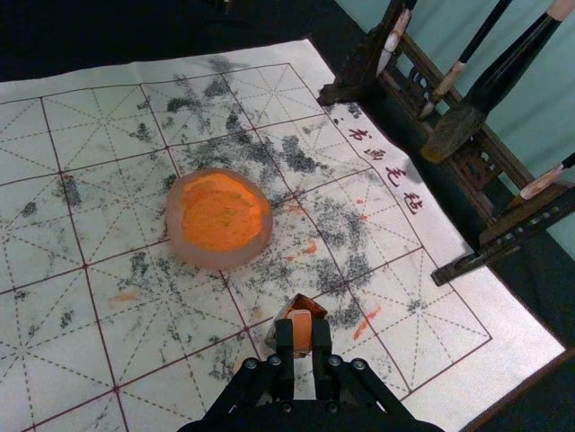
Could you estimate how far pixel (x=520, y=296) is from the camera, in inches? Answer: 13.5 in
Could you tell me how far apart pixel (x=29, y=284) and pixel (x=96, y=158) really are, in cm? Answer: 12.9 cm
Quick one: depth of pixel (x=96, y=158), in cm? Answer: 33.8 cm
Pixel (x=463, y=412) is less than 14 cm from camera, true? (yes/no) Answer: no
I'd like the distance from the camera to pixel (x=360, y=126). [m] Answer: 0.435 m
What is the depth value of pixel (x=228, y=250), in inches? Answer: 11.7 in
